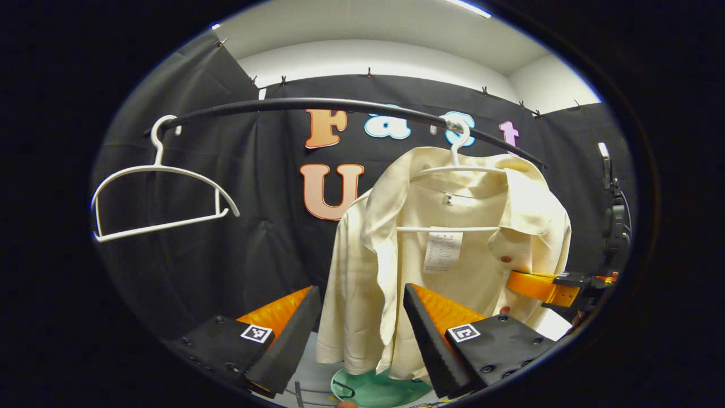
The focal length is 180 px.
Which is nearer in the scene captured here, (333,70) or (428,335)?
(428,335)

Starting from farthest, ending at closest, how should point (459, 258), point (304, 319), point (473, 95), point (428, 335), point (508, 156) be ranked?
1. point (473, 95)
2. point (459, 258)
3. point (508, 156)
4. point (304, 319)
5. point (428, 335)

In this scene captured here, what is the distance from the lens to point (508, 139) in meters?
0.821

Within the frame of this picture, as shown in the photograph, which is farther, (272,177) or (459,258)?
(272,177)

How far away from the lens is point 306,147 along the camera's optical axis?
930 millimetres

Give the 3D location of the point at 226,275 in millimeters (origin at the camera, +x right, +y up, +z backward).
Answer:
(-658, -376, -620)

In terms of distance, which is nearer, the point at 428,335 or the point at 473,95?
the point at 428,335

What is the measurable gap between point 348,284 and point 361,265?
0.181 ft

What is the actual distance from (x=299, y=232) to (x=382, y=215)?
90.0 cm

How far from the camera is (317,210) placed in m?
0.959

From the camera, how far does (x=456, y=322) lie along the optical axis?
6.8 cm

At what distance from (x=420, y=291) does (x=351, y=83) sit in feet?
4.102

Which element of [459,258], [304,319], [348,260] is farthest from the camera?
[348,260]

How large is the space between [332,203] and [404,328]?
77.7 cm

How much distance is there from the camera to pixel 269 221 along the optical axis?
3.172 ft

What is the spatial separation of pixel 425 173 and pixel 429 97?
97.9cm

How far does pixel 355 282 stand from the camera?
0.972 feet

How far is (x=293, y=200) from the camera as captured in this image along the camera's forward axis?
1.004m

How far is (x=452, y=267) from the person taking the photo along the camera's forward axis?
249mm

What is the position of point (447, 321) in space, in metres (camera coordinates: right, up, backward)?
(0.045, -0.071, -0.072)

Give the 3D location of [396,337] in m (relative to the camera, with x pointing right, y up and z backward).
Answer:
(0.062, -0.286, -0.256)

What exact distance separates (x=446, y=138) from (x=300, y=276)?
132.6cm

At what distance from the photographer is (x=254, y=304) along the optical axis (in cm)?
74.2
